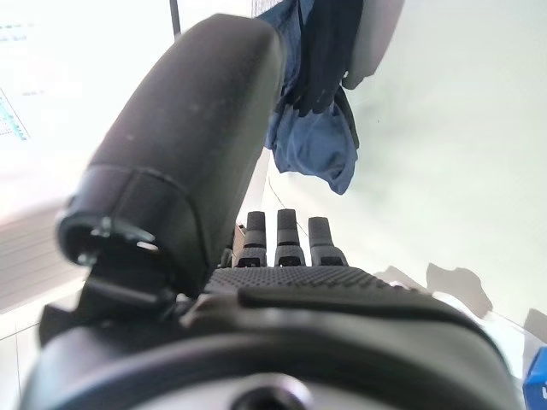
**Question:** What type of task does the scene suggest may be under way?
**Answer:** Handling garments

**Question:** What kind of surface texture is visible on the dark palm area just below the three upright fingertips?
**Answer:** A fine, bumpy grid texture

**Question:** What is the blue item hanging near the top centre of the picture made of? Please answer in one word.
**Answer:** Fabric

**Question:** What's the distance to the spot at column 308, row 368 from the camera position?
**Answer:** 0.047 m.

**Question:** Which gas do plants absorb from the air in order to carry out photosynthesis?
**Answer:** Carbon dioxide

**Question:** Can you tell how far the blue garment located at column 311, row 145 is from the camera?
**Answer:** 0.366 m.

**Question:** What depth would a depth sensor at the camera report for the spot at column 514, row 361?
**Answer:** 0.317 m.

